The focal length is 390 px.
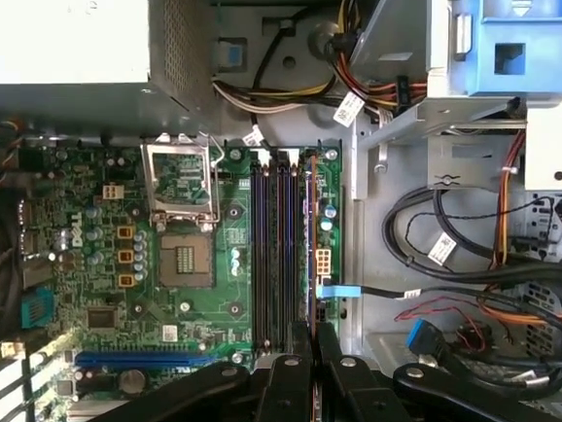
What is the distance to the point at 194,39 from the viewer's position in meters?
0.218

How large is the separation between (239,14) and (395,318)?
0.877 feet

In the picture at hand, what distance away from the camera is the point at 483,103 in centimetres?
14.9

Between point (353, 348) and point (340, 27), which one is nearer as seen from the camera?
point (340, 27)

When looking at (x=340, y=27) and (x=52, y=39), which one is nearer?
(x=52, y=39)

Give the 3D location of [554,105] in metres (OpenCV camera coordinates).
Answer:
(0.103, -0.040, 0.142)

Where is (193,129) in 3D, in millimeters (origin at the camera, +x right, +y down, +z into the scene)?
(-57, -53, 253)

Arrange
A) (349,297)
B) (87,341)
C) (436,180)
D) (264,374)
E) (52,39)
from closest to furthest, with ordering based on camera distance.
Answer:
(264,374) < (52,39) < (436,180) < (349,297) < (87,341)

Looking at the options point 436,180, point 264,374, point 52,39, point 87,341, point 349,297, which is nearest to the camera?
point 264,374

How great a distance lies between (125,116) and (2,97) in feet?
0.189

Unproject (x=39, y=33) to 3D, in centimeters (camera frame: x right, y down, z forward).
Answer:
(-9.2, -6.7, 14.6)

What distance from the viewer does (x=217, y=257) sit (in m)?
0.294

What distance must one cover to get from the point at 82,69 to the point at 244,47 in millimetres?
170

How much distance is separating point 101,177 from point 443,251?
27.0cm

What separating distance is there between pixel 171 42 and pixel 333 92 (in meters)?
0.146

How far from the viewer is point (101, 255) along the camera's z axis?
0.966 feet

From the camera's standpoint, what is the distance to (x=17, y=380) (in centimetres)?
29.2

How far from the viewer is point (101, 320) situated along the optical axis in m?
0.296

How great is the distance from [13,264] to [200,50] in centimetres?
17.9

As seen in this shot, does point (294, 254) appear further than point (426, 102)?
Yes

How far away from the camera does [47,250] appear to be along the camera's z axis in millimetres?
295

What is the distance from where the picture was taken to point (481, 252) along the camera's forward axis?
264mm

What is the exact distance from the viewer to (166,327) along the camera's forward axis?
0.298 metres
